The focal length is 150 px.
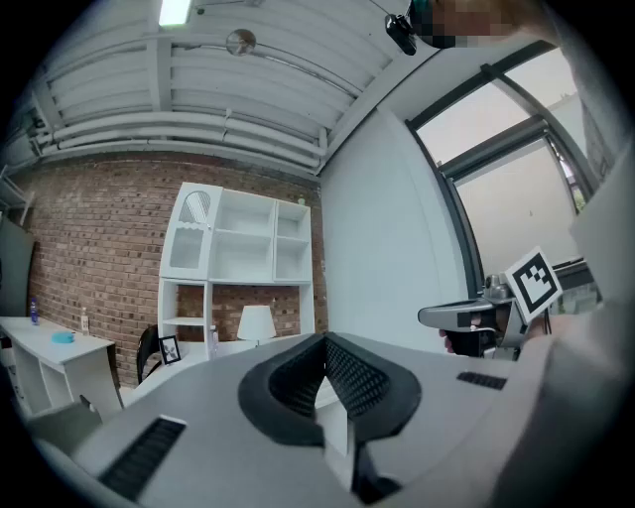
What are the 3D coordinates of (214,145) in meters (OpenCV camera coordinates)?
(-1.002, -1.059, 1.067)

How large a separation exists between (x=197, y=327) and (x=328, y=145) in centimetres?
206.9

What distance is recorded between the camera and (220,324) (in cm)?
94.7

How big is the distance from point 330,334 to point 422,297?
0.808m

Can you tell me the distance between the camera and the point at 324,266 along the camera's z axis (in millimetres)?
1541

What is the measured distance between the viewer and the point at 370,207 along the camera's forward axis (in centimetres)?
106.5

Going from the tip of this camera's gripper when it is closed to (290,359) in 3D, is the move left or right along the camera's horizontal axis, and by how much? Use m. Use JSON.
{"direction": "left", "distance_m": 0.023}

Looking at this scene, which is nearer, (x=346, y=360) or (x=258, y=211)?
(x=346, y=360)

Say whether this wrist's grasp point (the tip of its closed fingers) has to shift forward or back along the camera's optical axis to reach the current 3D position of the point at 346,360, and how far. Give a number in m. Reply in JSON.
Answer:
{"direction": "back", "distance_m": 0.033}

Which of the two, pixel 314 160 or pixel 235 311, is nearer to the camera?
pixel 235 311

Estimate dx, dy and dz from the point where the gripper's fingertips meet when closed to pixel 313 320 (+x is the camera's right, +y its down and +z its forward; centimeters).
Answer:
(-5.5, 41.7, 91.5)

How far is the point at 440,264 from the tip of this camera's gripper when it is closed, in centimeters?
75.8

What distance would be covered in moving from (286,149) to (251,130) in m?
0.381

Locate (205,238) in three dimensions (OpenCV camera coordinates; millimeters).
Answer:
(-688, -104, 779)

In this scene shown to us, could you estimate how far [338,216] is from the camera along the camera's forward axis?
1.411 m

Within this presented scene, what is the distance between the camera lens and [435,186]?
71.0cm

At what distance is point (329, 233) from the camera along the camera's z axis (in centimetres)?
151.7

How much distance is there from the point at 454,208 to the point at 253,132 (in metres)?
1.635

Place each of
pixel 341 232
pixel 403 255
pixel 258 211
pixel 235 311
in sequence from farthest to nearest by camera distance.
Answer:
pixel 341 232, pixel 258 211, pixel 235 311, pixel 403 255

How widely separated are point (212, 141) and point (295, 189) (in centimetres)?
98.5

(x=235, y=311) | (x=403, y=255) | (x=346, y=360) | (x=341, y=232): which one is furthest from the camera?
(x=341, y=232)

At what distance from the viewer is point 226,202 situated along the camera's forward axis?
1035mm

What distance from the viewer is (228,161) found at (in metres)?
1.270

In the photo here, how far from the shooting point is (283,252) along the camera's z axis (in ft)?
4.189

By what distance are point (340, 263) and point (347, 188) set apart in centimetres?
70.9

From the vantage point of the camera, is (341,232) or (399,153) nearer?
(399,153)

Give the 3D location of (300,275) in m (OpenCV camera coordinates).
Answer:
(-0.162, 0.165, 1.236)
